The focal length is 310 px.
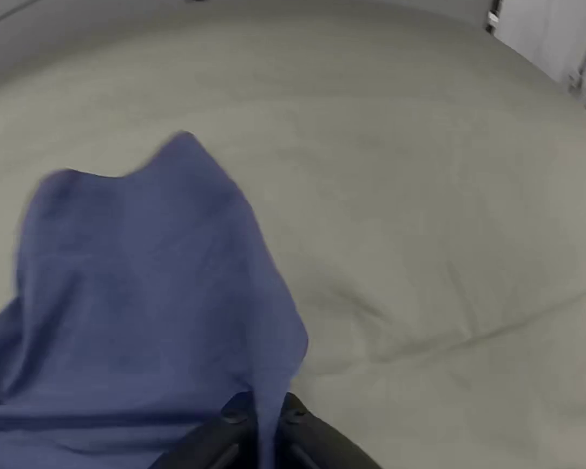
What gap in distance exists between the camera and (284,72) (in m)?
0.27

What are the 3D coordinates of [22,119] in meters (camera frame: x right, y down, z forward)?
(-0.282, -0.135, 0.231)

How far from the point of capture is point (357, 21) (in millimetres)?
432

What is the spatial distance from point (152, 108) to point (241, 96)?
0.242 ft

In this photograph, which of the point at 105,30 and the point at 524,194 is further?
the point at 105,30

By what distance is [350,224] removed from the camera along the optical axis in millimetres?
162

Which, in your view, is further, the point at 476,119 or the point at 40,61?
the point at 40,61

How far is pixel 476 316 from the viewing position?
0.14 metres

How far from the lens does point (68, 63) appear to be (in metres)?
0.33

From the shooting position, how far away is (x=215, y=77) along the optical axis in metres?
0.26

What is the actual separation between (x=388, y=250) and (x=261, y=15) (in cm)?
45.9

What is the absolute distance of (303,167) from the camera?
0.609 feet

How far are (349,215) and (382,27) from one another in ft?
1.43

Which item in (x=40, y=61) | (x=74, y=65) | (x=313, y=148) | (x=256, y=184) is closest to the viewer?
(x=256, y=184)

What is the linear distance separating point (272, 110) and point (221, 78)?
0.255 feet

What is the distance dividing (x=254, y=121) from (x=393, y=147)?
9.9cm

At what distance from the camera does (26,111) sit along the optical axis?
24.3 cm

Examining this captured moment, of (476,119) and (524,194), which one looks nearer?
(524,194)

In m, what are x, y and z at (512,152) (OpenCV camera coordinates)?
(0.198, -0.079, 0.230)

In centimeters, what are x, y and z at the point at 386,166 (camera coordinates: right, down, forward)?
(6.1, -4.5, 19.3)

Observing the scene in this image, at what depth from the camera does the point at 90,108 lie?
0.23m

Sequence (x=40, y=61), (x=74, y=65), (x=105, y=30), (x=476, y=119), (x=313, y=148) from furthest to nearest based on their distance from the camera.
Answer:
(x=105, y=30), (x=40, y=61), (x=74, y=65), (x=476, y=119), (x=313, y=148)

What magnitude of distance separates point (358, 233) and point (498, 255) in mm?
90
